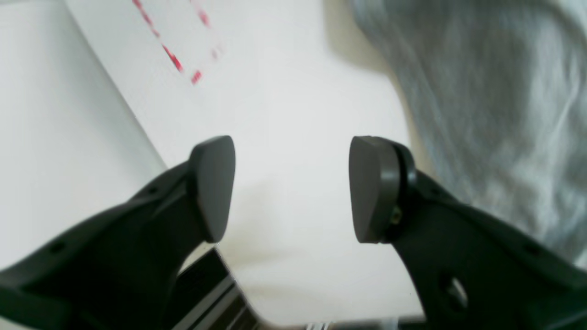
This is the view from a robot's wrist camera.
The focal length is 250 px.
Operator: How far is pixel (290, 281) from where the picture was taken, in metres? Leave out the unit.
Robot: 0.353
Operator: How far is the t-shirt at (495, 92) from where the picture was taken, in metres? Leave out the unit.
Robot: 0.174
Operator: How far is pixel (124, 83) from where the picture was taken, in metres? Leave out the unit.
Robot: 0.394
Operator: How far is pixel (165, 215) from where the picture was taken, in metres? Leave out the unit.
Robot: 0.073
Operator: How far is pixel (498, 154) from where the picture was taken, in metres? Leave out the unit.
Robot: 0.187
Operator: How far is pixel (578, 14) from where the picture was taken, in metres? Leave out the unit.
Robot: 0.139
